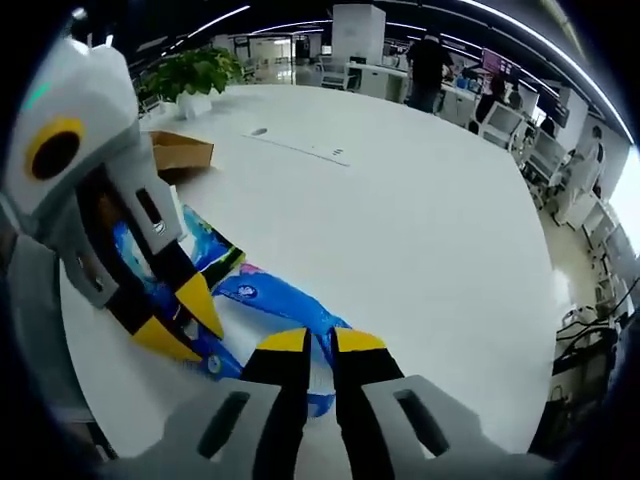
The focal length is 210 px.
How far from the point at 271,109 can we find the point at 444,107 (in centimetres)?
252.2

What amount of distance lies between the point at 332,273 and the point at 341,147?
28.1cm

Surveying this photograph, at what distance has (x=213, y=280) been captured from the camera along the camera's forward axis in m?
0.165

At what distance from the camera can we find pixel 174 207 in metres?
0.092

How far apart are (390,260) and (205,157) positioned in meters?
0.337

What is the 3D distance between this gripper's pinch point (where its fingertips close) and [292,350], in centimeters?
5.3

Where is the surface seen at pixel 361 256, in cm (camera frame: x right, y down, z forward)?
(4.5, 2.3, 22.9)

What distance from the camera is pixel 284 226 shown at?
25.5 cm

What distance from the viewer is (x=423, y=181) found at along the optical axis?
330 millimetres

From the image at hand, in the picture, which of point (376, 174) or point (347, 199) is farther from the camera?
point (376, 174)

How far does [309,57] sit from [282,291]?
20.206 ft

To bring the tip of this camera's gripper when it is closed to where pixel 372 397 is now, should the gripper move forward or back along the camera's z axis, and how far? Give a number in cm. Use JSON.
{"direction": "back", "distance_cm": 8.0}

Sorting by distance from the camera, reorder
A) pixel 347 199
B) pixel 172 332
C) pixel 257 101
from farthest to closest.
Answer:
pixel 257 101 > pixel 347 199 > pixel 172 332

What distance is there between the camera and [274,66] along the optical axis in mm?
4189

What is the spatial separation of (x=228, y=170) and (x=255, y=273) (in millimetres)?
260

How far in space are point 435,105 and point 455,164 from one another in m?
2.409

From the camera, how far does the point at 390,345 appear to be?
0.544ft

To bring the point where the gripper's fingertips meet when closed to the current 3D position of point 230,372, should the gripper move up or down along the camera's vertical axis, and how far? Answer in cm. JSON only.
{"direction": "down", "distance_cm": 3.2}

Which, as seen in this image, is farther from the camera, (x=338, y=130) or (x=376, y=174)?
(x=338, y=130)

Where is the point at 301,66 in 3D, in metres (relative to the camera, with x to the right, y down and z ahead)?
(-0.504, -4.416, 4.163)

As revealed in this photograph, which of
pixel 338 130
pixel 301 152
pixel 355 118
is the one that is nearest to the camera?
pixel 301 152

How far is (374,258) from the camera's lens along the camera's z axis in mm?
227

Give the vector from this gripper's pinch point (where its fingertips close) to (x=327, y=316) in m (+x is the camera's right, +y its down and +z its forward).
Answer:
(-0.007, -0.001, 0.008)

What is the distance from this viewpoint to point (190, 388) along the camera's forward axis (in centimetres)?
12.7

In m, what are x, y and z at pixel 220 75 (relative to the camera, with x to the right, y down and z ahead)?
(-0.347, -0.555, 0.508)

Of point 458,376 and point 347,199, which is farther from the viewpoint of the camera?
point 347,199

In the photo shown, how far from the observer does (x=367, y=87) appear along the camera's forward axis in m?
2.403
